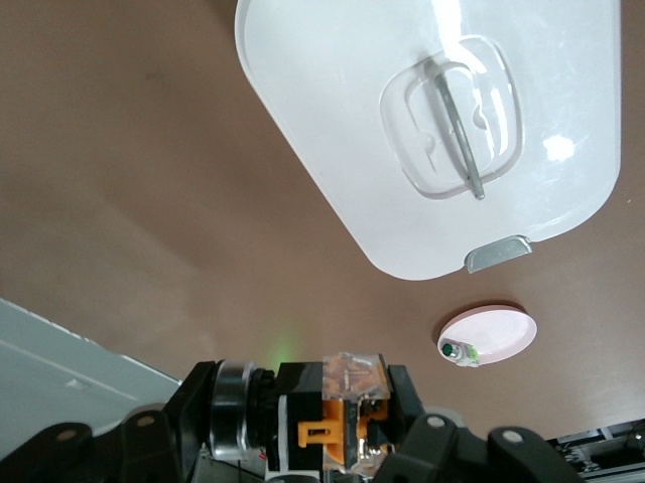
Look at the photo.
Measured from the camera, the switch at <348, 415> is 12.5 centimetres away.
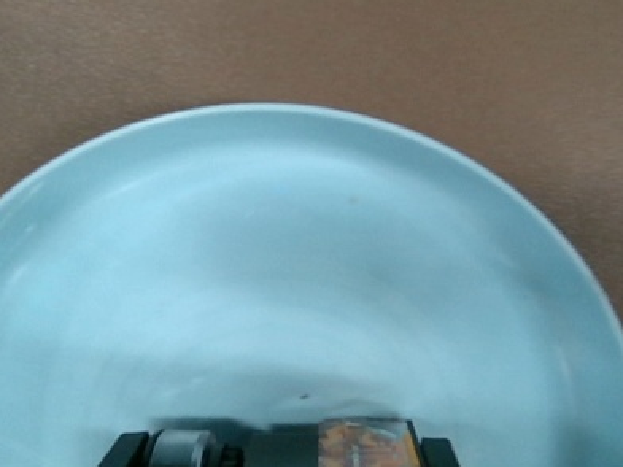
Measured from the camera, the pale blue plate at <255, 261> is 15.4 centimetres away.
